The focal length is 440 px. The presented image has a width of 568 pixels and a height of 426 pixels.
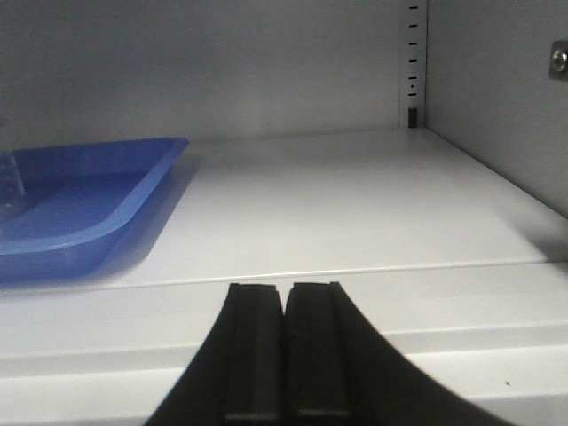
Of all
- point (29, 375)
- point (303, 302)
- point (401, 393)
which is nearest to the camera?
point (401, 393)

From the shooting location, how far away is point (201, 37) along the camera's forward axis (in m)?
0.540

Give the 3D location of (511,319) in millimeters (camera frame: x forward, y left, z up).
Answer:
(195, -101, -54)

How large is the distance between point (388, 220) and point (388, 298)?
0.309ft

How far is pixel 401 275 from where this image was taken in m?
0.233

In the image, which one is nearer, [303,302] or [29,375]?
[303,302]

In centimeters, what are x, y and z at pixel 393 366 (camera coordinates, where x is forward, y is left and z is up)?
(7.6, -1.9, -2.9)

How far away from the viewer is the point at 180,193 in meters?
0.390

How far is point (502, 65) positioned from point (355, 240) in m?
0.198

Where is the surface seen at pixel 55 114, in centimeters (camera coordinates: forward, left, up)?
(57.1, 29.5, 10.7)

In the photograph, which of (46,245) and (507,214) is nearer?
(46,245)

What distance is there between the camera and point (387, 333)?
0.629 feet

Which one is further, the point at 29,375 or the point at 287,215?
the point at 287,215

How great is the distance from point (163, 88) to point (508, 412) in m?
0.511

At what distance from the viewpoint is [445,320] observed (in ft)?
0.626

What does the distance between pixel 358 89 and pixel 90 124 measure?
351 millimetres

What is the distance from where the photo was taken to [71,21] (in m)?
0.536

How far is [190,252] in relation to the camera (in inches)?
11.09

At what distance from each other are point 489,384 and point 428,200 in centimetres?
17.6

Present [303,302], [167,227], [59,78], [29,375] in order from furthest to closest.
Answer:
[59,78] > [167,227] > [29,375] > [303,302]

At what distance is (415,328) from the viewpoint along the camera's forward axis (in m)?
0.188

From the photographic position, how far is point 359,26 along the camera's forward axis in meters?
0.534

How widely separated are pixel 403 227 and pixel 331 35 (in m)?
0.333
